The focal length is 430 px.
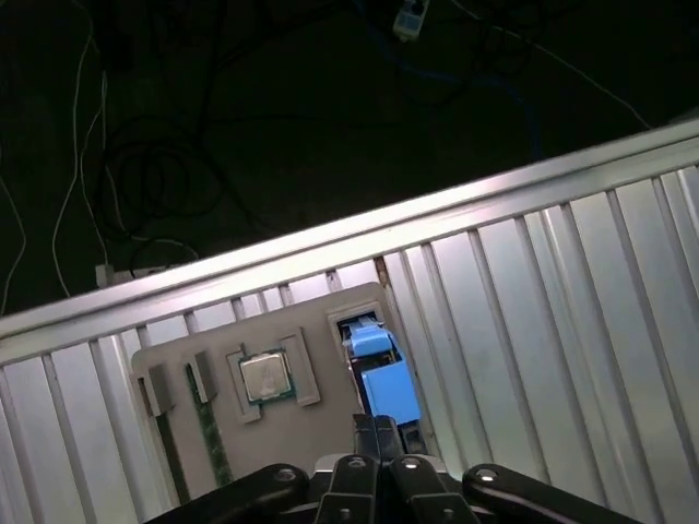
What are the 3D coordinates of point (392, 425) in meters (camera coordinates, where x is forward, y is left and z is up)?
(0.147, -0.015, -0.054)

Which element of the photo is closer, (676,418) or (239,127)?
(676,418)

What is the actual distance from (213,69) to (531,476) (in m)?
1.217

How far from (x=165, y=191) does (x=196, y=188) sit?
0.281 ft

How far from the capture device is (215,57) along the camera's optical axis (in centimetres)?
118.0

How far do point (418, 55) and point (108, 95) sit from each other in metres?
0.868

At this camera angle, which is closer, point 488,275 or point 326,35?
point 488,275

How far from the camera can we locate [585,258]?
35.0 cm

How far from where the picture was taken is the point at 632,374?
0.347 m

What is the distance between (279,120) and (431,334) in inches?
38.85

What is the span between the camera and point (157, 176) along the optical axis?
3.882 feet

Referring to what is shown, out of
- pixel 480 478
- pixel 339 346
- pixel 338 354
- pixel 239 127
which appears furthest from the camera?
pixel 239 127

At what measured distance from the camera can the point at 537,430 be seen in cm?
34.5

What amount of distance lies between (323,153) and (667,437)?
1005 millimetres

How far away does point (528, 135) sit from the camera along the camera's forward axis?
3.926 feet

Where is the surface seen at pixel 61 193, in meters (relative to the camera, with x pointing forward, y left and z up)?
(1.189, 0.801, 0.206)

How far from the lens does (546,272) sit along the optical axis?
0.349 metres

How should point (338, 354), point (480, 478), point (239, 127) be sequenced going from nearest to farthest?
point (480, 478), point (338, 354), point (239, 127)

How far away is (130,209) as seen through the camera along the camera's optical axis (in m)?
1.184

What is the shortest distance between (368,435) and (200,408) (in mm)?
214

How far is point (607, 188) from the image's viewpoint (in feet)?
1.147

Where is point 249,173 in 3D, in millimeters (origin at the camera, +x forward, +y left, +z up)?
(1181, 274, 259)

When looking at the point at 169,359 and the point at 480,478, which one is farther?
the point at 169,359
